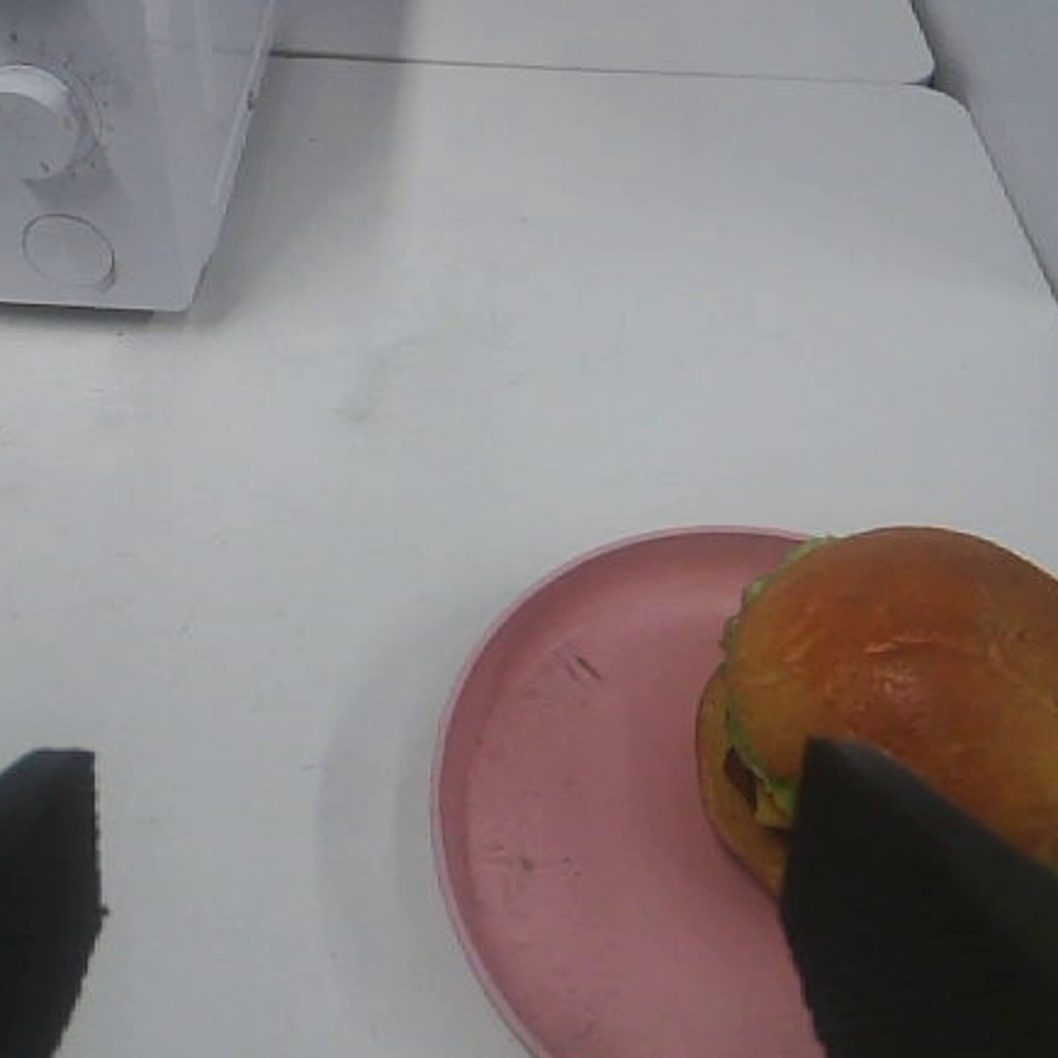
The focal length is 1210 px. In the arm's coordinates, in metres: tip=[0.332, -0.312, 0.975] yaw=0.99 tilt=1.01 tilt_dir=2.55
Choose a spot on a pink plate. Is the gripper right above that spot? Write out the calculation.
Pink plate: pixel (570, 808)
Where the gripper would land: below the image
Gap right in the image ≈ 0.051 m
Gap up in the image ≈ 0.106 m
Image right, in the arm's axes = (cos(yaw), sin(yaw)) = (cos(0.99), sin(0.99)) = (0.549, 0.836)
Image up, in the arm's axes = (-sin(yaw), cos(yaw)) = (-0.836, 0.549)
Move = gap right × image right + gap up × image up = 0.051 × (0.549, 0.836) + 0.106 × (-0.836, 0.549) = (-0.061, 0.101) m
Goal = tip + move = (0.332, -0.312) + (-0.061, 0.101) = (0.271, -0.211) m
Distance to move = √((-0.061)² + 0.101²) = 0.118 m
Lined up (within 0.02 m)? 0.118 ≥ 0.02, so no
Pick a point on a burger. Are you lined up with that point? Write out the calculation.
Burger: pixel (920, 701)
Where the gripper would land: below the image
Gap right in the image ≈ 0.117 m
Gap up in the image ≈ 0.088 m
Image right, in the arm's axes = (cos(yaw), sin(yaw)) = (cos(0.99), sin(0.99)) = (0.549, 0.836)
Image up, in the arm's axes = (-sin(yaw), cos(yaw)) = (-0.836, 0.549)
Move = gap right × image right + gap up × image up = 0.117 × (0.549, 0.836) + 0.088 × (-0.836, 0.549) = (-0.009, 0.146) m
Goal = tip + move = (0.332, -0.312) + (-0.009, 0.146) = (0.323, -0.166) m
Distance to move = √((-0.009)² + 0.146²) = 0.146 m
Lined up (within 0.02 m)? 0.146 ≥ 0.02, so no
